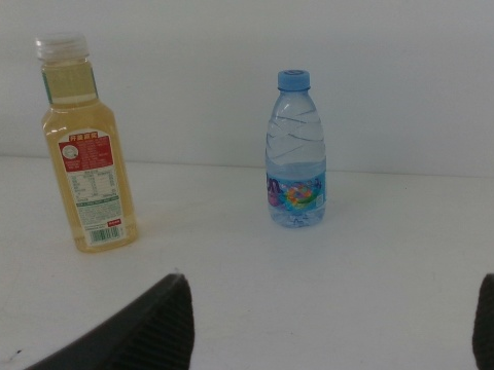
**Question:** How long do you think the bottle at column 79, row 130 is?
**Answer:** 0.205 metres.

